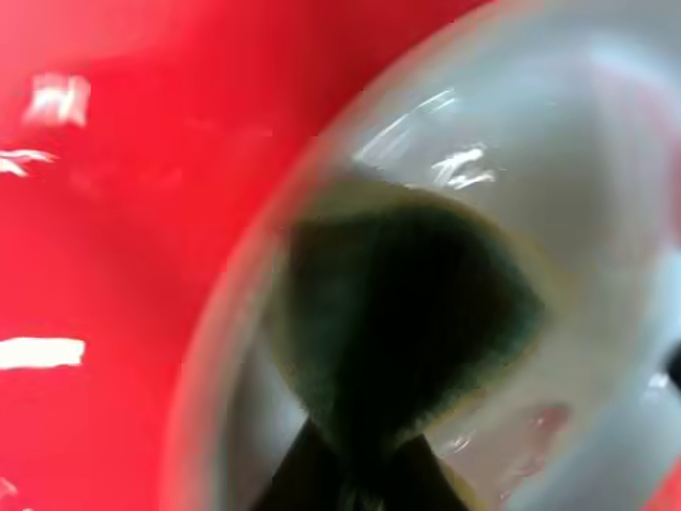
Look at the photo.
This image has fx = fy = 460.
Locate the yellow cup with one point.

No yellow cup in view, so I can't say.

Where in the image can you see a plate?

(619, 213)

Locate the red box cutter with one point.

I can't tell, because I don't see any red box cutter.

